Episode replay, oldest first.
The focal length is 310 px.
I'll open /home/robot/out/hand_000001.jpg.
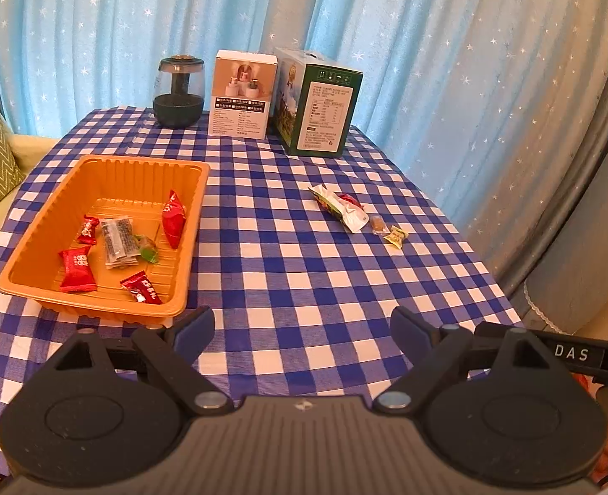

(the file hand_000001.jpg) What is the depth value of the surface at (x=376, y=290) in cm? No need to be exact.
Roughly 41 cm.

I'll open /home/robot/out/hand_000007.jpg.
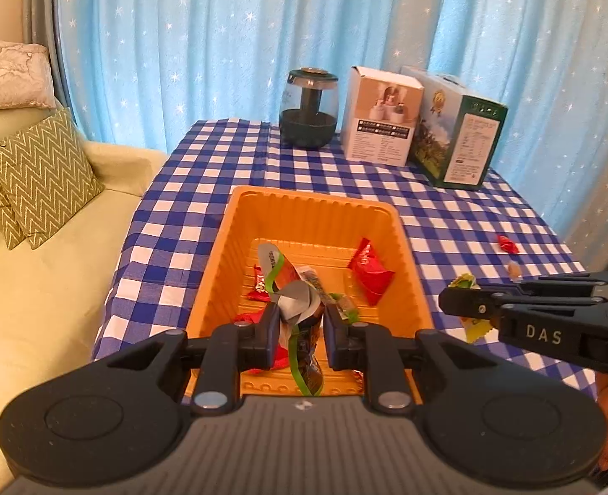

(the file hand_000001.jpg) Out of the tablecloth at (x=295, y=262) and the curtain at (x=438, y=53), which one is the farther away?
The curtain, by depth.

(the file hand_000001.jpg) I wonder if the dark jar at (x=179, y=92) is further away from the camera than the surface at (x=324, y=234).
yes

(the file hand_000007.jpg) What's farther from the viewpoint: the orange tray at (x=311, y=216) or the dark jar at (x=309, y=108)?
The dark jar sits farther back.

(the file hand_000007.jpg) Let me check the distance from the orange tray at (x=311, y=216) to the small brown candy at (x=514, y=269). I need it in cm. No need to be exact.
34 cm

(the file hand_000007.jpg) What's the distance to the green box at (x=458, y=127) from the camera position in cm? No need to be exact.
50 cm from the camera.

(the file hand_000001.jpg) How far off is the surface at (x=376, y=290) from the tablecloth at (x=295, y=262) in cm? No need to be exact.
About 12 cm apart.

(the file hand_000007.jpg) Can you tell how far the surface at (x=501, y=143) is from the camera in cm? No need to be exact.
It's about 83 cm away.

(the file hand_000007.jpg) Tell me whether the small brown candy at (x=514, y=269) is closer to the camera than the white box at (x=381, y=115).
yes

